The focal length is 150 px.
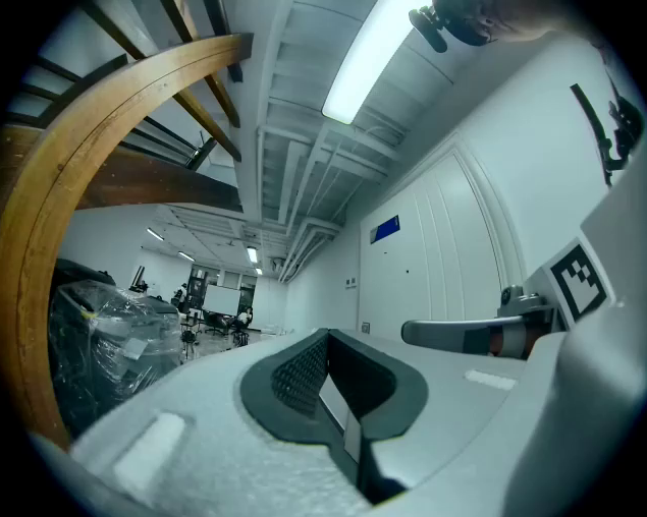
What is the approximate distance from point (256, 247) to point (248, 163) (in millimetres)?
2317

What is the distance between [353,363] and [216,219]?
314.7 cm

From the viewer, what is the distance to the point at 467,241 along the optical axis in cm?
49.7

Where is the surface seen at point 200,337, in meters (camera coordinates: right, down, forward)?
(-3.534, 2.287, 3.460)

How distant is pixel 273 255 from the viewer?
12.046 ft

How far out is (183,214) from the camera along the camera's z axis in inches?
88.68

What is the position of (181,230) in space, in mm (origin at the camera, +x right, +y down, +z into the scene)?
(-3196, -616, 2723)

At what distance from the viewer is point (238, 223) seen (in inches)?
97.65

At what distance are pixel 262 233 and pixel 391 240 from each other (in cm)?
221.0

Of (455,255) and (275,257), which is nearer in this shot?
(455,255)

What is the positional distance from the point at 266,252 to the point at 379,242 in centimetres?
305.3

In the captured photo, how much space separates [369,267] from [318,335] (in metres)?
1.05

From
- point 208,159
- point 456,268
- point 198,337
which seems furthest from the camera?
point 198,337

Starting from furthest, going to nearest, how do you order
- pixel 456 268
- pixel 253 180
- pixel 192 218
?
pixel 192 218, pixel 253 180, pixel 456 268

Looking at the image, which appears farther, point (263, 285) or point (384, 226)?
point (263, 285)

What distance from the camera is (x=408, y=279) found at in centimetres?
76.3

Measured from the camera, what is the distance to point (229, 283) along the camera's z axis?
15.330ft

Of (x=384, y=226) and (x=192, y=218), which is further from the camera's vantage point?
(x=192, y=218)

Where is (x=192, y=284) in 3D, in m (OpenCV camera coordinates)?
(-4.431, 0.899, 4.250)

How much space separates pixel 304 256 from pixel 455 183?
278.8 centimetres

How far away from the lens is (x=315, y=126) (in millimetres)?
1005

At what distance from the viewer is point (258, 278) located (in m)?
4.73

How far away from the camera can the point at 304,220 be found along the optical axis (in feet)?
5.89
